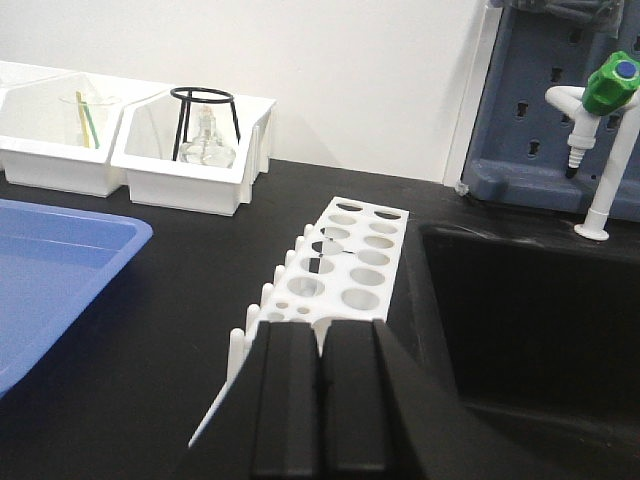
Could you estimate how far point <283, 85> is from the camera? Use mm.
805
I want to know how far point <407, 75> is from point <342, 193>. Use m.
0.22
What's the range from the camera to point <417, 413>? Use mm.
80
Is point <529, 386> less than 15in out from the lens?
no
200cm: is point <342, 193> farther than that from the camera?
no
